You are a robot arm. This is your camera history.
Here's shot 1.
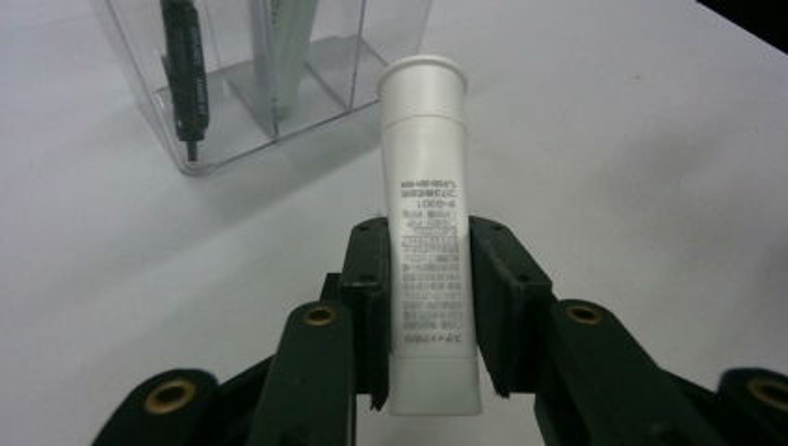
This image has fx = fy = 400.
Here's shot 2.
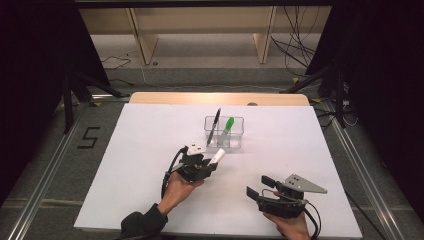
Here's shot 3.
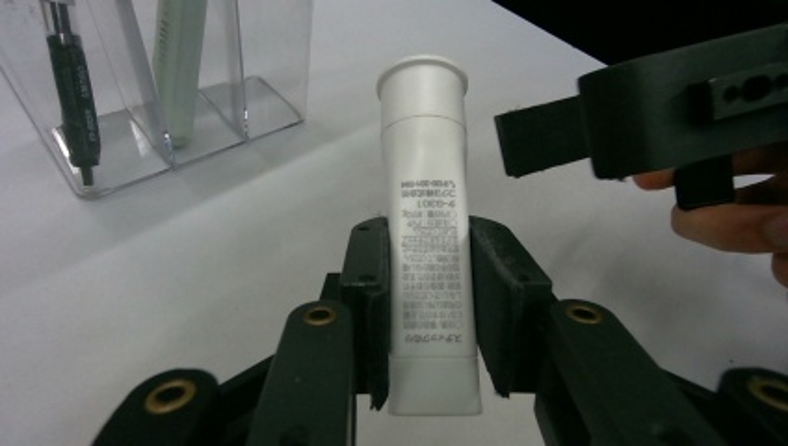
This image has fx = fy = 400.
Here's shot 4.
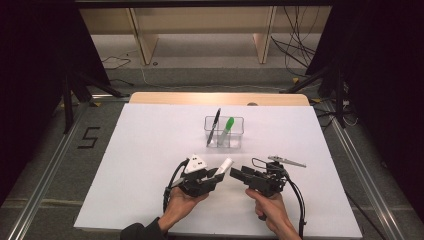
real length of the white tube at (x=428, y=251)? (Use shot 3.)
Approximately 80 mm.
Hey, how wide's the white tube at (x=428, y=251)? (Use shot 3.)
Approximately 17 mm.
